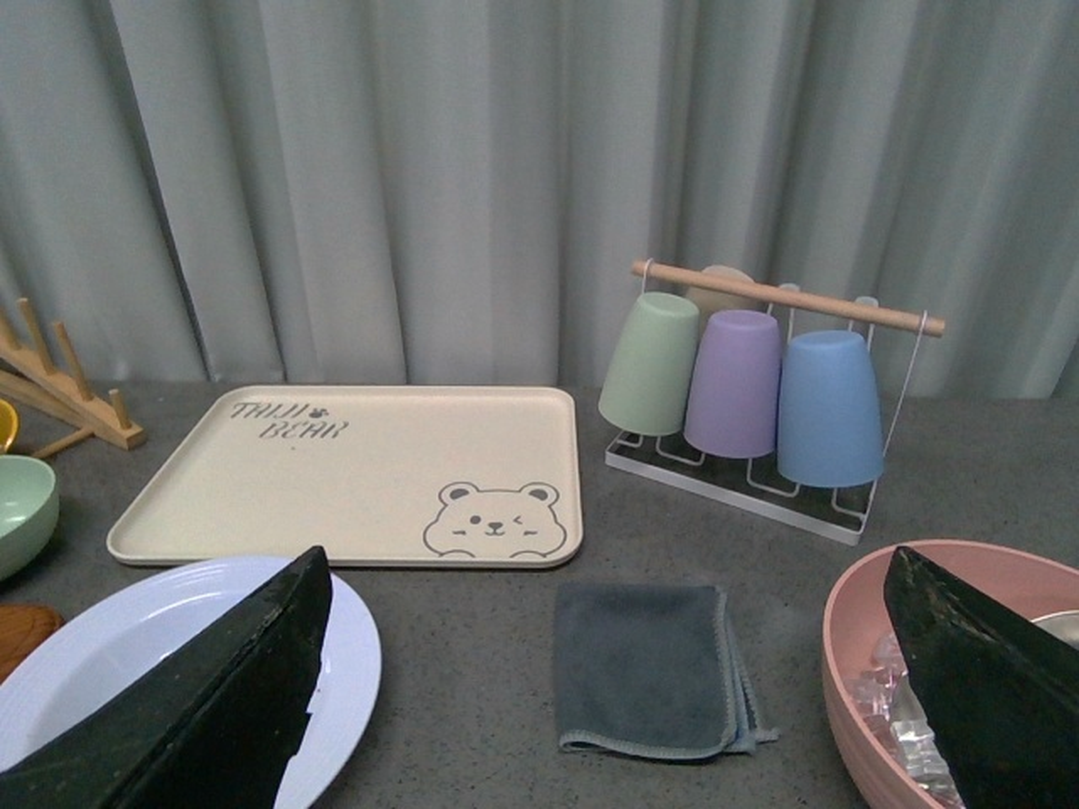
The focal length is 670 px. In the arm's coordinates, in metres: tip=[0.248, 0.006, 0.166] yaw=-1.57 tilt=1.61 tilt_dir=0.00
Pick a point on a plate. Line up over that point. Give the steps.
Plate: pixel (118, 624)
Spot straight below the gripper: below the picture
Gap right in the picture ≈ -0.285 m
Gap up in the picture ≈ 0.239 m
Picture right, in the arm's axes = (cos(yaw), sin(yaw)) = (cos(-1.57), sin(-1.57)) = (0.001, -1.000)
Picture up, in the arm's axes = (-sin(yaw), cos(yaw)) = (1.000, 0.001)
Move = gap right × picture right + gap up × picture up = -0.285 × (0.001, -1.000) + 0.239 × (1.000, 0.001) = (0.239, 0.285) m
Goal = tip + move = (0.248, 0.006) + (0.239, 0.285) = (0.487, 0.291) m
Length of the move = √(0.239² + 0.285²) = 0.372 m
Lined up before the move (within 0.02 m)? 0.372 ≥ 0.02, so no
